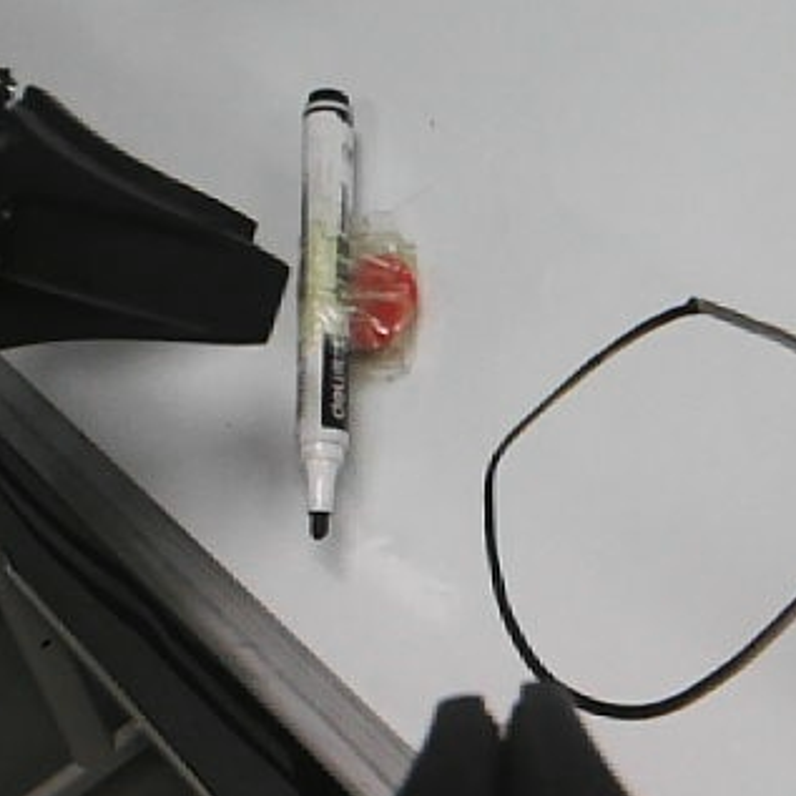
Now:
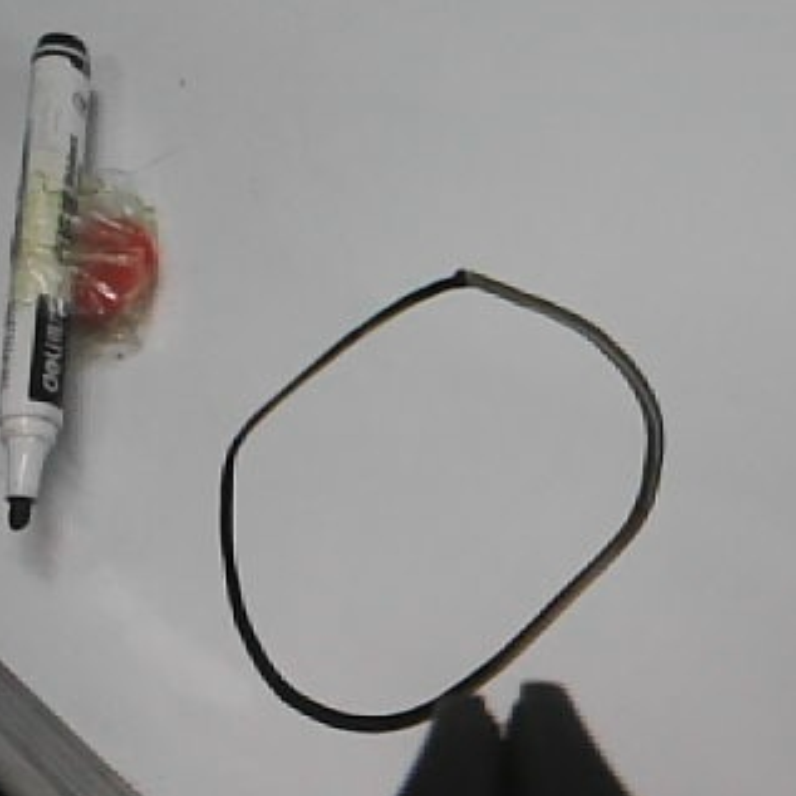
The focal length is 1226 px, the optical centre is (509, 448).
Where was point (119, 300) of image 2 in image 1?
[389, 333]
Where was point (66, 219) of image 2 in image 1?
[342, 263]
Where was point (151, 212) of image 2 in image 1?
[412, 248]
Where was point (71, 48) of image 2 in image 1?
[336, 103]
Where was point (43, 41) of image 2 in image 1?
[313, 98]
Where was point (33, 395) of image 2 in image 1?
[325, 422]
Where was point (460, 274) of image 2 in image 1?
[692, 302]
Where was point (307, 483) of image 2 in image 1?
[560, 495]
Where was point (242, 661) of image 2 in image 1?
[508, 650]
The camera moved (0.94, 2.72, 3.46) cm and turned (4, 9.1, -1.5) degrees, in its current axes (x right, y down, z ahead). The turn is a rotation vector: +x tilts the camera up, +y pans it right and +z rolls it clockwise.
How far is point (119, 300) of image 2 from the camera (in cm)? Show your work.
In image 1: (389, 333)
Lens distortion: small
With the camera's turn undone = (389, 333) rotated by (-4, -9.1, 1.5) degrees = (191, 411)
Shift in y = 411 − 300 = 111 px
Pixels from centre = 411 − 448 = -37 px
Depth = (focal length × move down − pixels from centre × move ahead) ÷ shift = (1226 × 2.72 − (-37) × 3.46) ÷ 111 = (3334.72 − (-128.02)) ÷ 111 = 3462.74 ÷ 111 = 31.2 cm
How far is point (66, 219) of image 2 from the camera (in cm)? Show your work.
In image 1: (342, 263)
Lens distortion: small
With the camera's turn undone = (342, 263) rotated by (-4, -9.1, 1.5) degrees = (144, 338)
Shift in y = 338 − 219 = 119 px
Pixels from centre = 338 − 448 = -110 px
Depth = (focal length × move down − pixels from centre × move ahead) ÷ shift = (1226 × 2.72 − (-110) × 3.46) ÷ 119 = (3334.72 − (-380.6)) ÷ 119 = 3715.32 ÷ 119 = 31.2 cm
